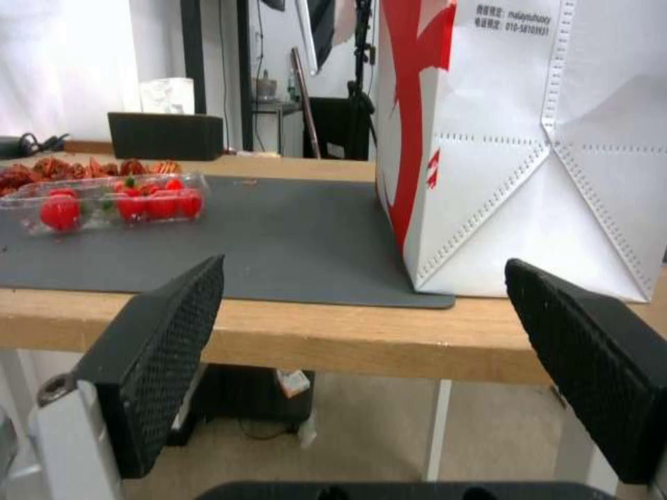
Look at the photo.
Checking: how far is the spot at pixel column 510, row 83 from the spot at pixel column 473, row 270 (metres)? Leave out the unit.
0.104

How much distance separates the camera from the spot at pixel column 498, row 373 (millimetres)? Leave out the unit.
210

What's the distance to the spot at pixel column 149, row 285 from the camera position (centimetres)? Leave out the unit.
27.4

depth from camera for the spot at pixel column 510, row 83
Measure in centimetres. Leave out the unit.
23.1

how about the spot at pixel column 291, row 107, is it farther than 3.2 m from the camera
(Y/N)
N

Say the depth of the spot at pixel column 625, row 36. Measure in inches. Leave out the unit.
8.6

